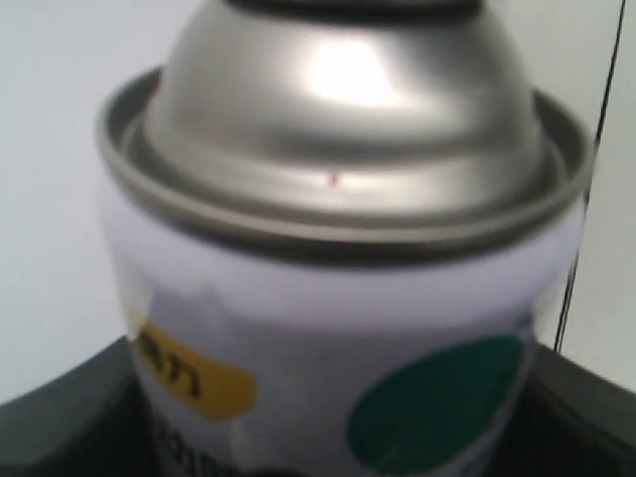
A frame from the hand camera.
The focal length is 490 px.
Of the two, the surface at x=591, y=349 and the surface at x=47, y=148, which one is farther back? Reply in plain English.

Of the surface at x=591, y=349 and the surface at x=47, y=148, the more remote from the camera is the surface at x=591, y=349.

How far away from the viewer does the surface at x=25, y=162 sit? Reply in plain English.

The range from the camera to the surface at x=25, y=162 is 156 millimetres.

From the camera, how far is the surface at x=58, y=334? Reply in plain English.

The estimated depth of the surface at x=58, y=334 from the camera is 170 millimetres.

